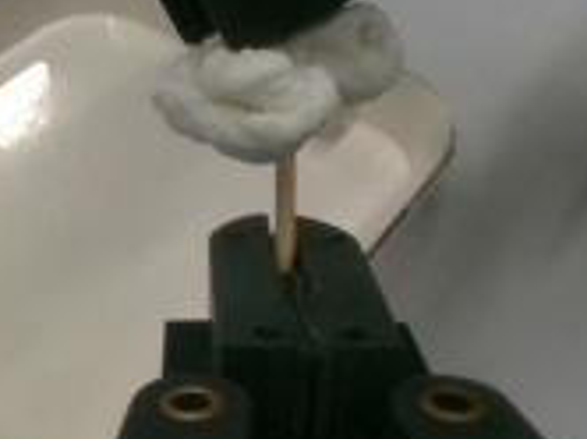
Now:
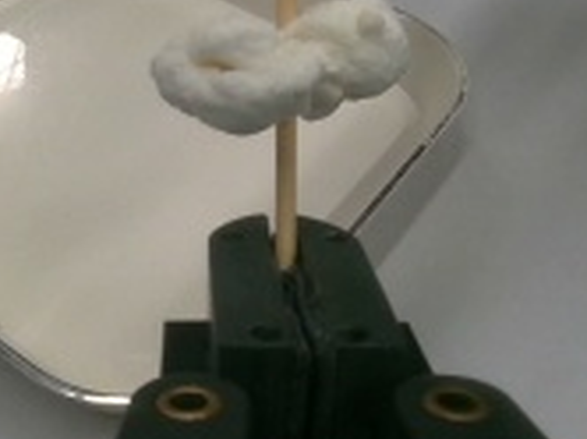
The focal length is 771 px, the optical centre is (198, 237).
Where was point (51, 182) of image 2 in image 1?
[28, 255]
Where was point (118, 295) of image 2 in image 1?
[91, 376]
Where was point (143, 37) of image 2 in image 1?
[128, 95]
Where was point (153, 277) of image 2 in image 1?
[129, 356]
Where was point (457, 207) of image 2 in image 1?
[454, 266]
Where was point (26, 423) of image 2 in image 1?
out of view
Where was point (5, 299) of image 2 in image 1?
out of view
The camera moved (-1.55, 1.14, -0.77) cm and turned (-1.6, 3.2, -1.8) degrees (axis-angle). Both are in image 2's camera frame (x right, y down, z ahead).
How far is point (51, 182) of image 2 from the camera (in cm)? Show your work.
In image 1: (28, 255)
Lens distortion: small
Without the rotation = (28, 255) rotated by (1.6, -3.2, 1.8) degrees = (-18, 227)
Shift in x = -18 - 51 = -69 px
Pixels from centre = -18 - 198 = -216 px
Depth = (focal length * move right - pixels from centre * move ahead) / shift = (771 * (-1.55) - (-216) * (-0.77)) / (-69) = (-1195.05 - 166.32) / (-69) = -1361.37 / (-69) = 19.7 cm
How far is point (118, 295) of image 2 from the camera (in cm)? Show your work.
In image 1: (91, 376)
Lens distortion: small
Without the rotation = (91, 376) rotated by (1.6, -3.2, 1.8) degrees = (43, 351)
Shift in x = 43 - 118 = -75 px
Pixels from centre = 43 - 198 = -155 px
Depth = (focal length * move right - pixels from centre * move ahead) / shift = (771 * (-1.55) - (-155) * (-0.77)) / (-75) = (-1195.05 - 119.35) / (-75) = -1314.4 / (-75) = 17.5 cm
